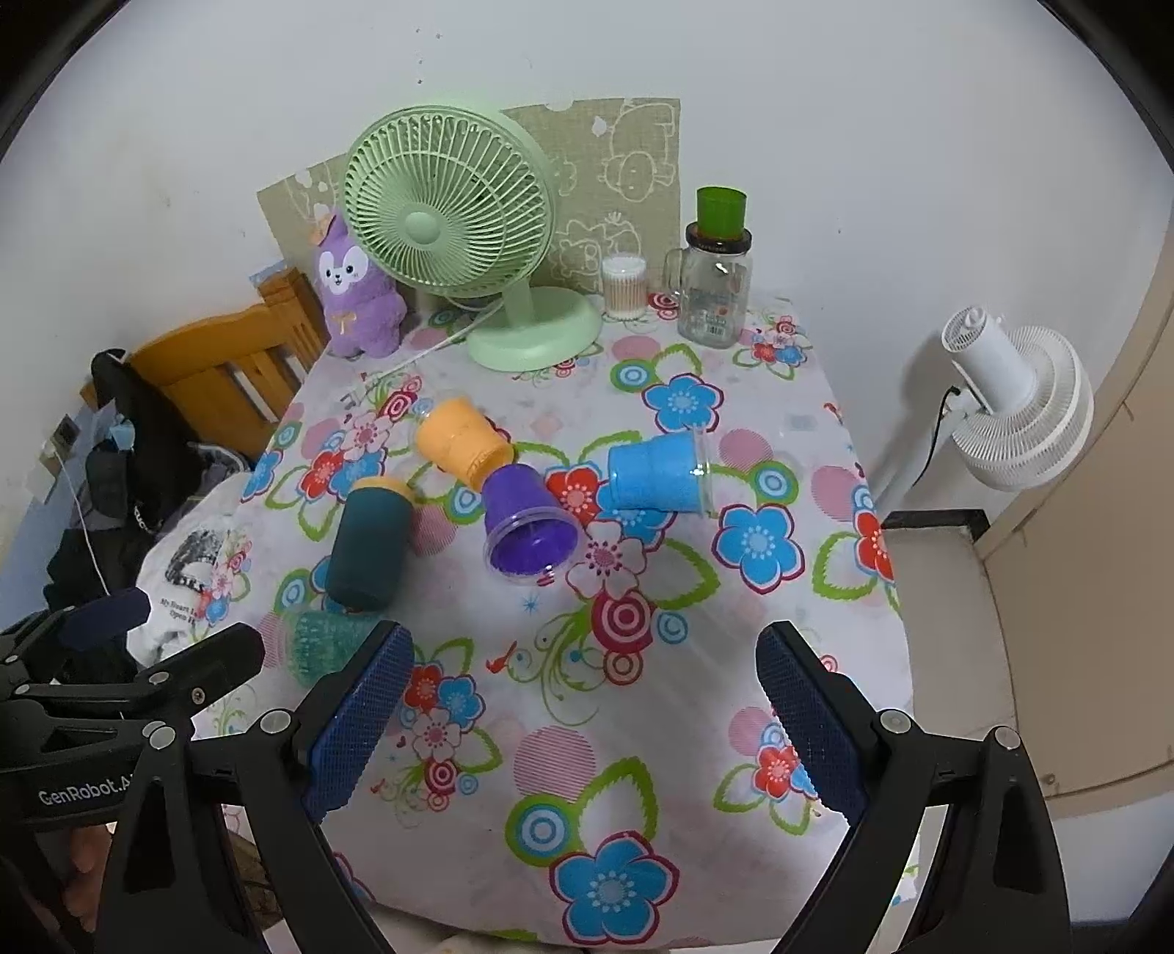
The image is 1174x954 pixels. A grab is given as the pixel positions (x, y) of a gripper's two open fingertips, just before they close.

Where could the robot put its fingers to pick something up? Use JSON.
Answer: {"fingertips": [[478, 526], [562, 488]]}

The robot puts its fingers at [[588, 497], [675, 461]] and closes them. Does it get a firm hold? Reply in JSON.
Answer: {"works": false, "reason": "finger_hits_object"}

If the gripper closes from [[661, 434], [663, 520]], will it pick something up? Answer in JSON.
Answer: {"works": true}

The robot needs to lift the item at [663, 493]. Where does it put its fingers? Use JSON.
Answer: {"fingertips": [[649, 522], [650, 433]]}

